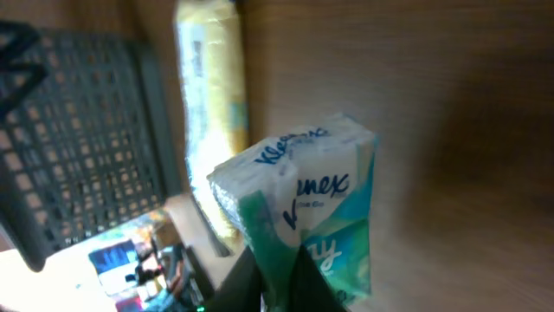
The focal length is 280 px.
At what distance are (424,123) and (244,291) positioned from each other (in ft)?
0.271

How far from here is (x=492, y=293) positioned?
0.309 feet

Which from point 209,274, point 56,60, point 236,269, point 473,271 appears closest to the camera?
point 236,269

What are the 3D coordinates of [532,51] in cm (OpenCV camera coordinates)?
(6.6, -2.6, 7.1)

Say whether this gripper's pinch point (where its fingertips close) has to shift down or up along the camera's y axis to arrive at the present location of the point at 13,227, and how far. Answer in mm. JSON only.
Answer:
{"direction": "down", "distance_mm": 81}

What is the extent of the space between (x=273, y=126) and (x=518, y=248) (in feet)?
0.464

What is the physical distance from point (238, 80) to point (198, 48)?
0.037m

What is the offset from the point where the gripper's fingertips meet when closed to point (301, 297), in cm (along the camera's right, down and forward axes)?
(0.6, -0.4, -3.3)

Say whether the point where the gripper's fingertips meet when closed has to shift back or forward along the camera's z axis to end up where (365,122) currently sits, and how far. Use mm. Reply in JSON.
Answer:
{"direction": "forward", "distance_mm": 29}

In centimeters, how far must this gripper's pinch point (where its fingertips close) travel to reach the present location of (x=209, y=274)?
53.2

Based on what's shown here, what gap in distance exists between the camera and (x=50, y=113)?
42.2 centimetres

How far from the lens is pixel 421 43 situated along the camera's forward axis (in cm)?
9.4

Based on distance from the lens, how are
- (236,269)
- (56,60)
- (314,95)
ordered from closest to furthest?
(236,269) → (314,95) → (56,60)

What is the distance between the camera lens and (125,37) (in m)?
0.475

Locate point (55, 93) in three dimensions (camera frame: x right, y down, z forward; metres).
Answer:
(-0.328, -0.093, 0.417)

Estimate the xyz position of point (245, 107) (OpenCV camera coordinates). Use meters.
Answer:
(-0.022, -0.036, 0.217)

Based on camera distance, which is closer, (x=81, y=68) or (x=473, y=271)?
(x=473, y=271)

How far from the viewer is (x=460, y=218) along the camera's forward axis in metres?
0.097

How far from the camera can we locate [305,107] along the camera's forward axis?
0.158 metres

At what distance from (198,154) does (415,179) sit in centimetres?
18.5

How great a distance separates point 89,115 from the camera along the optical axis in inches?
17.98

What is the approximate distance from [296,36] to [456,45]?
84 mm

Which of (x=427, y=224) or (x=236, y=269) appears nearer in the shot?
(x=236, y=269)

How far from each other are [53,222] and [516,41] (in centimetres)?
61.8

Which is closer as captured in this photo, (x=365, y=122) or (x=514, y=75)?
(x=514, y=75)

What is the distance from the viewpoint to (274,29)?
0.542 ft

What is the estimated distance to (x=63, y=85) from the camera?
1.380ft
